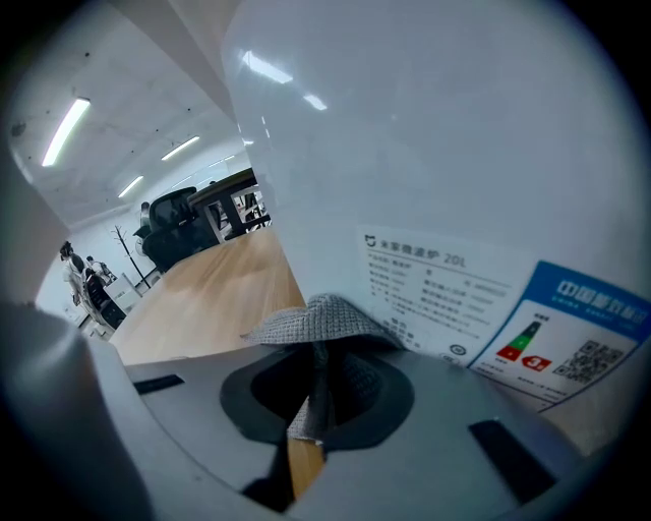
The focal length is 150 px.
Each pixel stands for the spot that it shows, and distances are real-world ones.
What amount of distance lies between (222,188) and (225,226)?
31.0cm

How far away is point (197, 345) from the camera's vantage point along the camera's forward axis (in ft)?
0.526

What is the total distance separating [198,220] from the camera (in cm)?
69.9

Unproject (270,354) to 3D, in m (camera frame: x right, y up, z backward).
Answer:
(-0.028, -0.050, -0.070)

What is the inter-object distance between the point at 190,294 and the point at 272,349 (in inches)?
14.00

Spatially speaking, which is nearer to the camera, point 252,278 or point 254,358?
point 254,358

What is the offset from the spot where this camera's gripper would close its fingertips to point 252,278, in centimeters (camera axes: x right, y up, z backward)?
(-13.4, 1.5, -17.8)

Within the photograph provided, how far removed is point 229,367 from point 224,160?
18.745 ft

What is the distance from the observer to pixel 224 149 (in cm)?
358.7

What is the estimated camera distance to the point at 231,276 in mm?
318

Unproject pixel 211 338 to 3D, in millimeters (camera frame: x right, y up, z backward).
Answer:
(-156, -109, -170)

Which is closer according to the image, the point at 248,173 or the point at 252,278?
the point at 252,278

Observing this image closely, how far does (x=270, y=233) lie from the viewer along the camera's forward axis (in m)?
0.534

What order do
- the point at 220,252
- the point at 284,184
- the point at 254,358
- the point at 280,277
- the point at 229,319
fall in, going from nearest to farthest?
the point at 254,358
the point at 284,184
the point at 229,319
the point at 280,277
the point at 220,252

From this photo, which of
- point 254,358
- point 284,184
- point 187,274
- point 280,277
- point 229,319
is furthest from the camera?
point 187,274

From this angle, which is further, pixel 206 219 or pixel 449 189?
pixel 206 219

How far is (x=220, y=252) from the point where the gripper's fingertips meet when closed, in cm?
54.7

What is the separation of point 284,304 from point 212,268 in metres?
0.336

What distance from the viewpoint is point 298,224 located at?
0.094 metres

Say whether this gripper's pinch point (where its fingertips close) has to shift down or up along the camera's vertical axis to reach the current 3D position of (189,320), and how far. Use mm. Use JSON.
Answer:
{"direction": "down", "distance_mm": 55}

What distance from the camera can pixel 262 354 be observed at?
0.226ft

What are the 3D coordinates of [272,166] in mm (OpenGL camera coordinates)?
(-33, 58, -86)

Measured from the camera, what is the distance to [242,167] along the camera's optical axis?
4150mm

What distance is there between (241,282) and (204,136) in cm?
569.5

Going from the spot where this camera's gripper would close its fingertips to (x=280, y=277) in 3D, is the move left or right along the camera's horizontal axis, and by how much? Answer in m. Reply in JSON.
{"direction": "left", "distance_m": 0.071}

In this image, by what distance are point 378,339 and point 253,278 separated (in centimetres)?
26.5

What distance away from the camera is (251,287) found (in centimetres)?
25.8
